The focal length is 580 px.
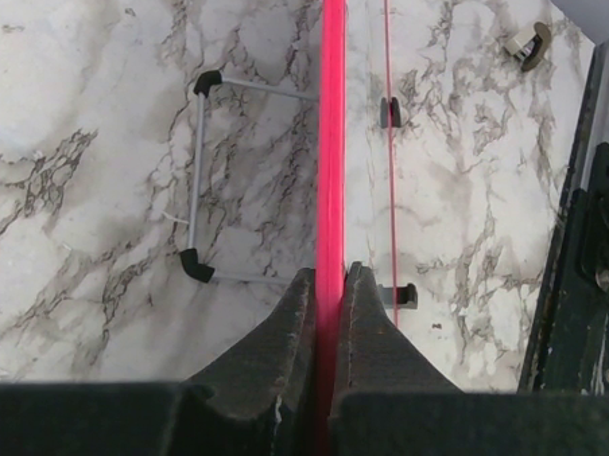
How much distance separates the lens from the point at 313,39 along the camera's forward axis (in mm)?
502

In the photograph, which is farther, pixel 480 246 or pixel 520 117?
pixel 520 117

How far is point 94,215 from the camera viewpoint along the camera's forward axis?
1.203ft

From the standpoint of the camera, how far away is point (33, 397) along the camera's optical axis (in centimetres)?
3.6

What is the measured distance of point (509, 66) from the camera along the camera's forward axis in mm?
629

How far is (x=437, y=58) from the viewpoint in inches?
22.55

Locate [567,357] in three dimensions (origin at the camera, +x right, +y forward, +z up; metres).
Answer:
(0.237, 0.506, -0.117)

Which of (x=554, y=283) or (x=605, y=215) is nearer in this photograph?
(x=554, y=283)

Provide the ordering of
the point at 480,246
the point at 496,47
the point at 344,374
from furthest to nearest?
the point at 496,47 → the point at 480,246 → the point at 344,374

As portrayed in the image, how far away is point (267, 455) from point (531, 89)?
2.186ft

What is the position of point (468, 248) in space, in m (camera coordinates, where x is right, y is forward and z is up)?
(0.145, 0.503, -0.018)

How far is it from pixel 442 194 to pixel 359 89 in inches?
4.67

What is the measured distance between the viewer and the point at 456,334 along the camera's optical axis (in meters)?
0.463

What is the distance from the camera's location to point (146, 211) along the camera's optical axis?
1.254 feet

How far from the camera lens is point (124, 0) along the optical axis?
42.7cm

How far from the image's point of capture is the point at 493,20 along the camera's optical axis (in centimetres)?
64.5

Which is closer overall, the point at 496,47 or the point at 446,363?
the point at 446,363

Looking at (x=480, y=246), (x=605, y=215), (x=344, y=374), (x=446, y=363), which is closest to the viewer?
(x=344, y=374)

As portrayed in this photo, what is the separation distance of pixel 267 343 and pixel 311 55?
17.05 inches

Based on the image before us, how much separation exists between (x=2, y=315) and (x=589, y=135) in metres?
0.606

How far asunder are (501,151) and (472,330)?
7.82 inches

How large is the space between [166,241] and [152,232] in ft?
0.033

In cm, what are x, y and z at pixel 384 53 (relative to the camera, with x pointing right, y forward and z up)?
(7.6, 53.7, 16.4)
